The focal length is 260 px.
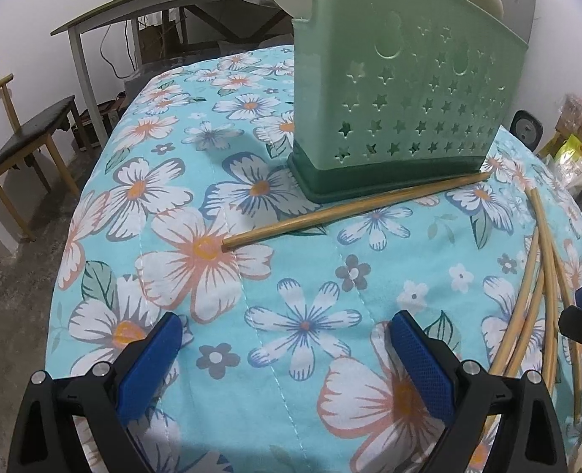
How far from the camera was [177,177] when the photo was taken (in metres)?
0.159

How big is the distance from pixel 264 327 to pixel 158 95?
32.6 centimetres

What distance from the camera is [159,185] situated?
0.497 feet

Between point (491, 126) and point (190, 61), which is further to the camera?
point (190, 61)

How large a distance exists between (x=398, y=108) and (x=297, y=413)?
0.157 metres

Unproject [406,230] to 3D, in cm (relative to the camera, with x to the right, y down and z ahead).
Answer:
(6.8, -0.4, 14.1)

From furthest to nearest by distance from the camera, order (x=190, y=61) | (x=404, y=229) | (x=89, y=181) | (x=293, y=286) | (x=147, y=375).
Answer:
(x=190, y=61) > (x=89, y=181) > (x=404, y=229) > (x=293, y=286) > (x=147, y=375)

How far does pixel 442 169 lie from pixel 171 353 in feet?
0.695

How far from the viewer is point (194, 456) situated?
6.5 centimetres

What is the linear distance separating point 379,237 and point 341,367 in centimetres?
7.4

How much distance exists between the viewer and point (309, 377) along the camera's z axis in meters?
0.091

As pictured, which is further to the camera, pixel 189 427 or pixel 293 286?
pixel 293 286

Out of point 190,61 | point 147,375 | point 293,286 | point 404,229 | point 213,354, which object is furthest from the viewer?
point 190,61

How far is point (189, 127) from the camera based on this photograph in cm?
20.4

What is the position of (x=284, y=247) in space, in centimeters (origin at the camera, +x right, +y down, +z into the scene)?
(-0.4, 0.5, 13.2)

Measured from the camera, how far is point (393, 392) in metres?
0.086

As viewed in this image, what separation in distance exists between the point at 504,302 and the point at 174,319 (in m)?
0.175

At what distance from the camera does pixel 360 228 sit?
0.141 m

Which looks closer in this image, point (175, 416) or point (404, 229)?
point (175, 416)

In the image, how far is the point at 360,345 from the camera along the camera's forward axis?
10.0 centimetres

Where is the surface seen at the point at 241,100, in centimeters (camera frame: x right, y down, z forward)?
(-5.3, -14.7, 25.0)

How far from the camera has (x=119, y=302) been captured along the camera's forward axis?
101 millimetres

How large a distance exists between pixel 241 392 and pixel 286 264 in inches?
2.49
